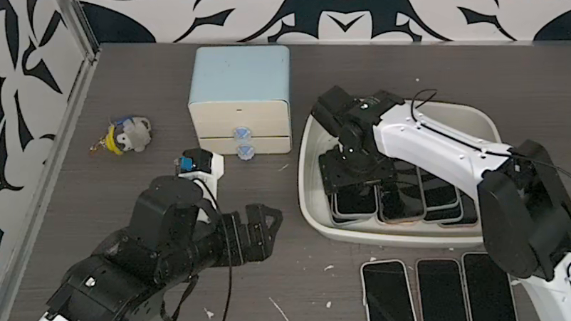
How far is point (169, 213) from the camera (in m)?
0.537
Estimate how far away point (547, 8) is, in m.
1.188
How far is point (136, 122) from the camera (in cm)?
102.1
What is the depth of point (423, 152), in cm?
65.6
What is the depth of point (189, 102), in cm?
92.2
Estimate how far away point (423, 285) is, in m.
0.876
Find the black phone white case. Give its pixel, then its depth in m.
(442, 296), 0.862 m
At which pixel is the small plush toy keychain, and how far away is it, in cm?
(129, 132), 101.4 cm
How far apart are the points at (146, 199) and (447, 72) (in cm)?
87.1
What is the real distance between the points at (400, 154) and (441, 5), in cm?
58.9
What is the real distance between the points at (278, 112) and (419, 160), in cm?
33.5
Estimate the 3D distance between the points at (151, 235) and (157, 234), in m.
0.009
